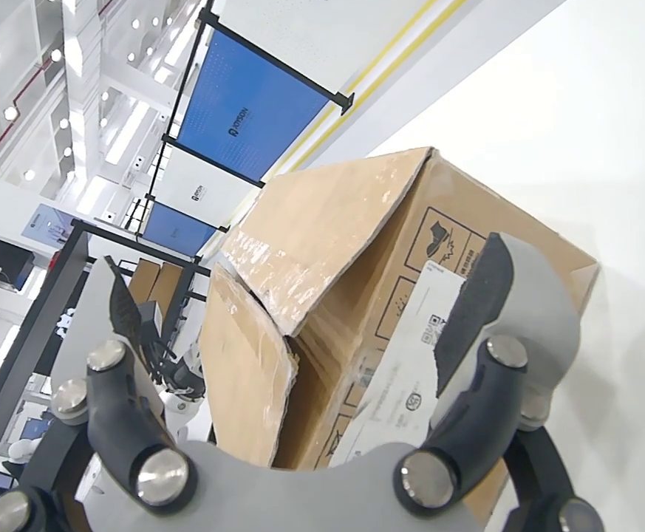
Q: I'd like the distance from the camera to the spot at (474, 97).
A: 0.418 metres or so.
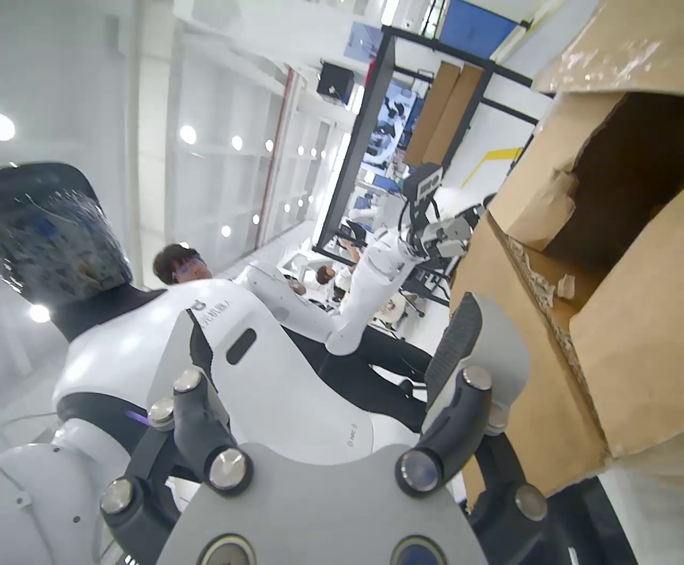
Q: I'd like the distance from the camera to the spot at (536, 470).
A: 0.131 metres or so.
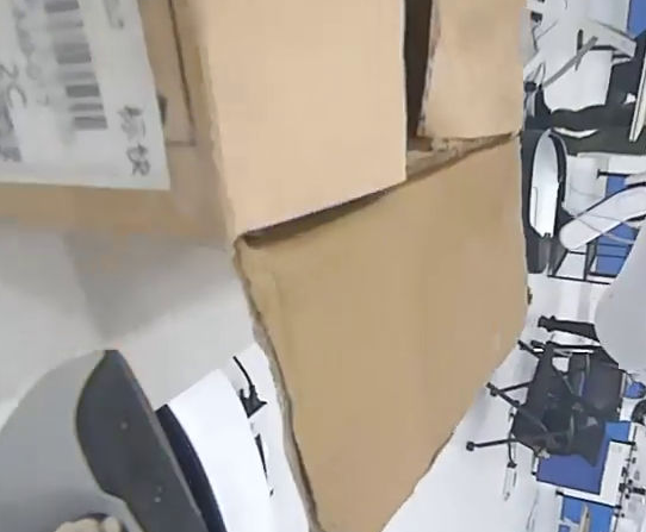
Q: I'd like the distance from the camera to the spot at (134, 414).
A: 0.110 metres or so.
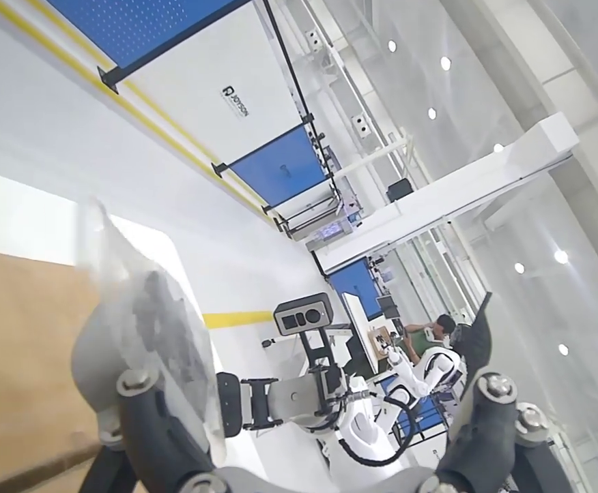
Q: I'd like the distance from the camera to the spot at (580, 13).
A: 3.865 metres or so.
